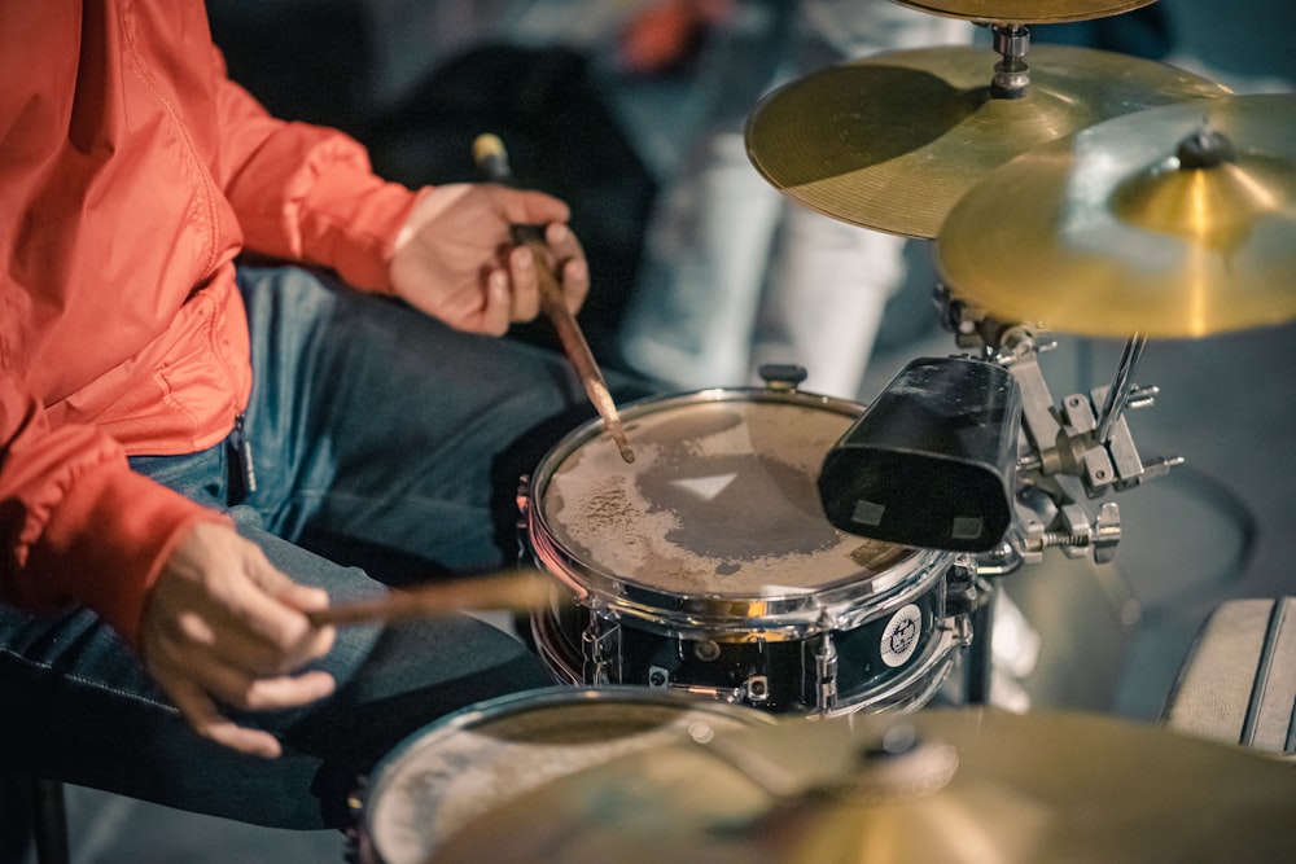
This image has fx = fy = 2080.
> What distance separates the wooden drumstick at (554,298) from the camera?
1.64 m
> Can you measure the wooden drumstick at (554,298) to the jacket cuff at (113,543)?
0.46 m
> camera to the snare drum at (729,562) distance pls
1.39 m
